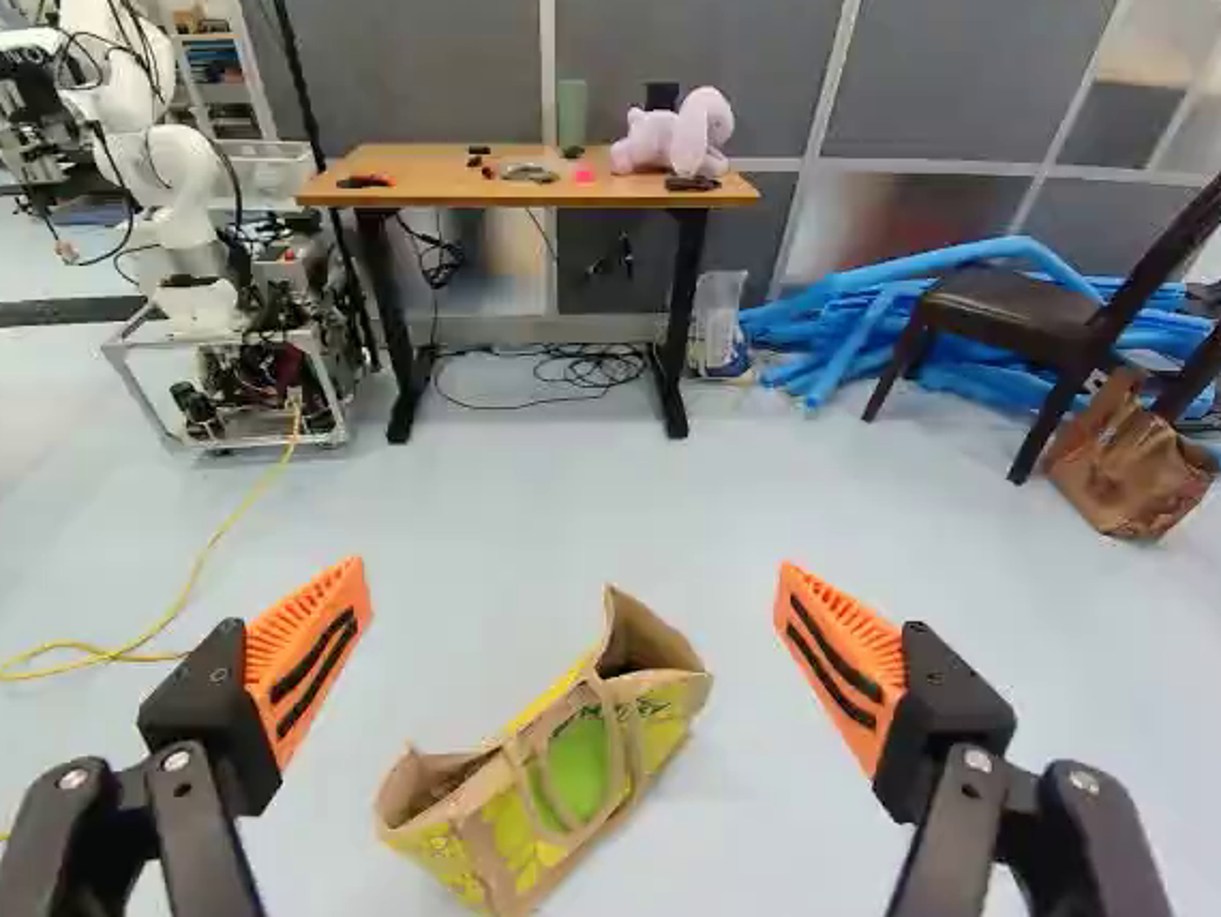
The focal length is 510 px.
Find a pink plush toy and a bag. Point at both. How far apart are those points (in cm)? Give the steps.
Pink plush toy: at (671, 140), depth ≈ 127.9 cm
Bag: at (500, 819), depth ≈ 69.1 cm
Gap across the image ≈ 134.8 cm
Depth gap = 127.9 - 69.1 = 58.8 cm
Total distance = sqrt(gap across the image^2 + depth gap^2) = sqrt(134.8^2 + 58.8^2) = 147.1 cm
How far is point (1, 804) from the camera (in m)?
0.863
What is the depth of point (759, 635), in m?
1.126
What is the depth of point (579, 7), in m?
1.388
